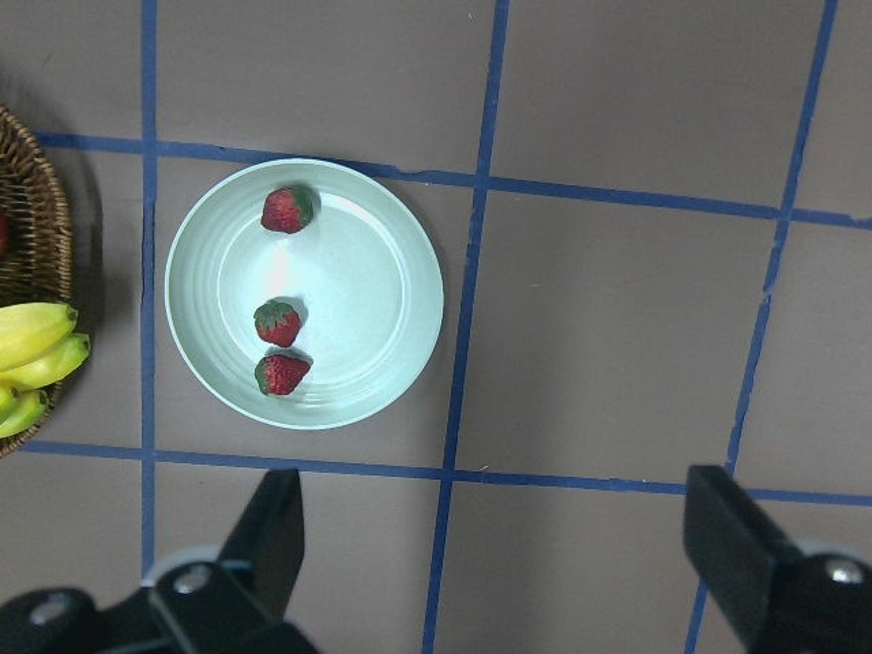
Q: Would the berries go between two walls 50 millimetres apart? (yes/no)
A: Yes.
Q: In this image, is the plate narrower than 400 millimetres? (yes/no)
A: Yes.
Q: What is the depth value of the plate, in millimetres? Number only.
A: 476
